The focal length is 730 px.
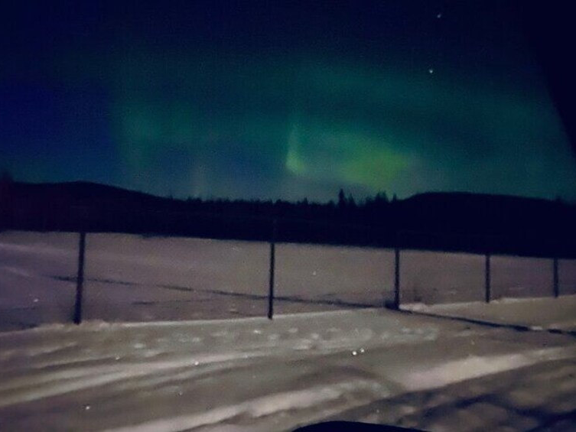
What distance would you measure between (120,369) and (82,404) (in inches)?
53.1

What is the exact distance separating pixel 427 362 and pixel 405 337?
6.26ft

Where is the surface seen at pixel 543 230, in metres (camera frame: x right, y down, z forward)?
(17.94, 1.02, 50.95)

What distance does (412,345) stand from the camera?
982 centimetres

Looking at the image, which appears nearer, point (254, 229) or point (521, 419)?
point (521, 419)

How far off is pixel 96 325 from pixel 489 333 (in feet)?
19.6

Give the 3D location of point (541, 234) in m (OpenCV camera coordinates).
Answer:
(17.49, 1.27, 50.10)

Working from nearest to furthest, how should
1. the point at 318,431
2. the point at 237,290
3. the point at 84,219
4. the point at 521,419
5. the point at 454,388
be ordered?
the point at 318,431 → the point at 521,419 → the point at 454,388 → the point at 84,219 → the point at 237,290

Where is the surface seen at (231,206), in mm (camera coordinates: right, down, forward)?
(-4276, -693, 54927)

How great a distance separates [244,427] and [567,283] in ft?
74.6

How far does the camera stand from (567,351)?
395 inches

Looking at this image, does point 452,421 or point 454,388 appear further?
point 454,388

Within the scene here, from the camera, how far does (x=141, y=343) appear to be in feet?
29.9

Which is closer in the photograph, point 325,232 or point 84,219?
point 84,219

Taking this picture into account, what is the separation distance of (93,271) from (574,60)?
15.9 m

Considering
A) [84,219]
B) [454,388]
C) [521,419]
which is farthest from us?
[84,219]

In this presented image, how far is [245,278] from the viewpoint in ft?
73.7

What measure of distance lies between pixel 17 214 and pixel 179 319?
1663cm

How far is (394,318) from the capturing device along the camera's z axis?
12936 mm

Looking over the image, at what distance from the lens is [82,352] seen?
329 inches

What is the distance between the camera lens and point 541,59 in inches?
430

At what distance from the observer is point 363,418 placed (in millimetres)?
6060

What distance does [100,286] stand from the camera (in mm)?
17866
